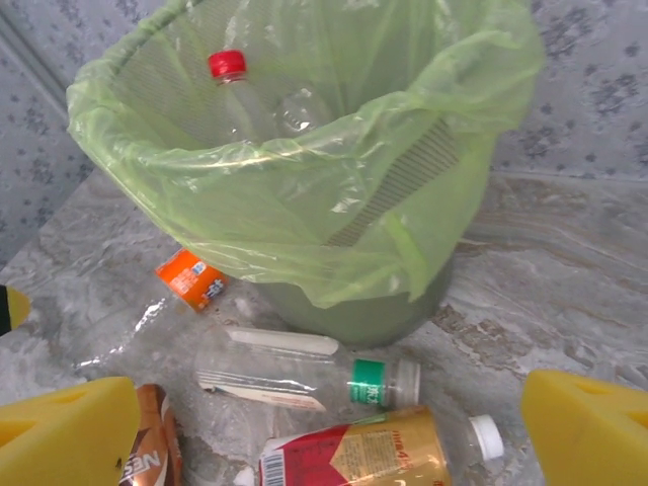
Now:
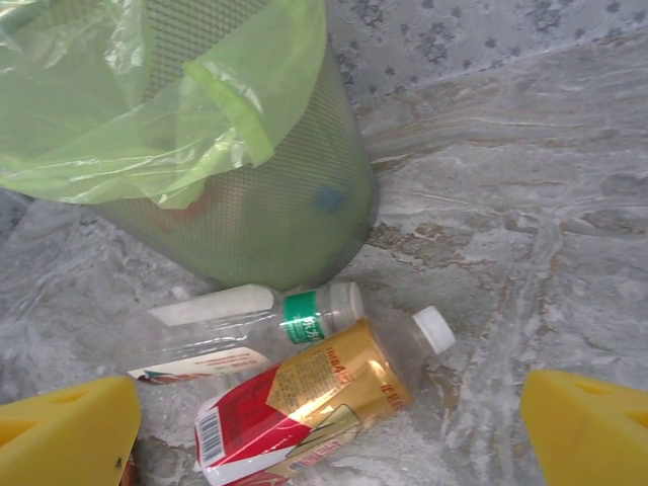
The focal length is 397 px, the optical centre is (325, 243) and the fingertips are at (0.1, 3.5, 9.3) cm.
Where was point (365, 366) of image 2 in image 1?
[425, 459]
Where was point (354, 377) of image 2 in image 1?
[414, 466]
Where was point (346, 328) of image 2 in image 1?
[407, 410]
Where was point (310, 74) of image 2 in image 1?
[467, 219]
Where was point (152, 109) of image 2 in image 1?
[342, 238]
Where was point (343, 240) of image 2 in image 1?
[414, 315]
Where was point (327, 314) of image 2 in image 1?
[390, 387]
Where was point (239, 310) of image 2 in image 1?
[314, 360]
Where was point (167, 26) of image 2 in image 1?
[389, 179]
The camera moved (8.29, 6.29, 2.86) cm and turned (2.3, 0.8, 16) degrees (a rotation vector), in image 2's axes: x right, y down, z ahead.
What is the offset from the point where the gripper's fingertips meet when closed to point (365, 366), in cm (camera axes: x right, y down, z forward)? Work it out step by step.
Match in image 1: (425, 459)
Lens distortion: small
Corrected for the turn = (425, 459) rotated by (-2.3, -0.8, -16) degrees = (480, 443)
Shift in x = 480 - 365 = 115 px
Pixels from centre = 480 - 325 = 155 px
Depth = (focal length · move right - pixels from centre · move ahead) / shift = (397 · 8.29 - 155 · 2.86) / 115 = (3291.13 - 443.3) / 115 = 2847.83 / 115 = 24.8 cm
Right of the camera = (x - centre x) · depth / focal length = (365 - 325) · 24.8 / 397 = 2.5 cm
Down from the camera = (y - centre y) · depth / focal length = (366 - 243) · 24.8 / 397 = 7.7 cm
Offset = (right, down, depth) - fingertips = (2.5, 7.7, 24.8) - (0.1, 3.5, 9.3) = (2.4, 4.2, 15.5) cm
Would the fingertips close on that exact spot? no
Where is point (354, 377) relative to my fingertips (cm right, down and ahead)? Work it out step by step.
Match in image 1: (414, 466)
Lens distortion: small
Corrected for the turn = (414, 466) rotated by (-2.3, -0.8, -16) degrees = (471, 453)
Shift in x = 471 - 354 = 117 px
Pixels from centre = 471 - 325 = 146 px
Depth = (focal length · move right - pixels from centre · move ahead) / shift = (397 · 8.29 - 146 · 2.86) / 117 = (3291.13 - 417.56) / 117 = 2873.57 / 117 = 24.6 cm
Right of the camera = (x - centre x) · depth / focal length = (354 - 325) · 24.6 / 397 = 1.8 cm
Down from the camera = (y - centre y) · depth / focal length = (377 - 243) · 24.6 / 397 = 8.3 cm
Offset = (right, down, depth) - fingertips = (1.8, 8.3, 24.6) - (0.1, 3.5, 9.3) = (1.7, 4.8, 15.3) cm
Would the fingertips close on that exact spot? no
